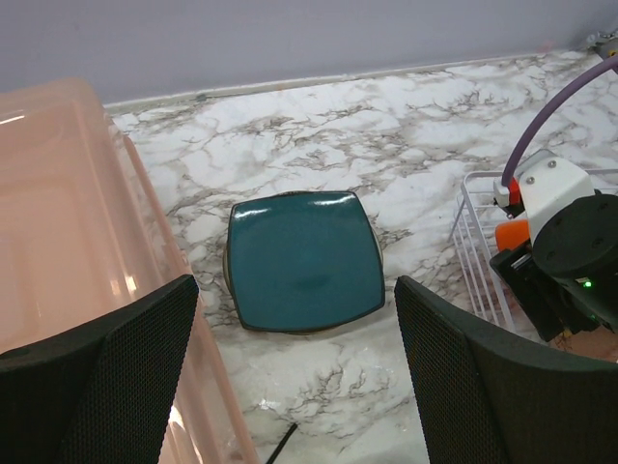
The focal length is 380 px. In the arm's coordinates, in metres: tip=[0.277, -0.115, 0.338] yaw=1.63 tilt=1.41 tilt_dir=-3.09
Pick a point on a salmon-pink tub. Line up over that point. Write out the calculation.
Salmon-pink tub: at (84, 227)
Spot straight below the gripper: (293, 399)
Error right in the image ≈ -0.159 m
Error up in the image ≈ 0.091 m
Image right, in the arm's axes = (cos(yaw), sin(yaw)) = (cos(1.63), sin(1.63)) = (-0.059, 0.998)
Image up, in the arm's axes = (-sin(yaw), cos(yaw)) = (-0.998, -0.059)
Move = error right * image right + error up * image up = -0.159 * (-0.059, 0.998) + 0.091 * (-0.998, -0.059) = (-0.081, -0.164) m
Target = tip + move = (0.277, -0.115) + (-0.081, -0.164) = (0.196, -0.279) m
Distance to move = sqrt((-0.081)^2 + (-0.164)^2) = 0.183 m
Lined up before moving (within 0.02 m)? 0.183 >= 0.02, so no
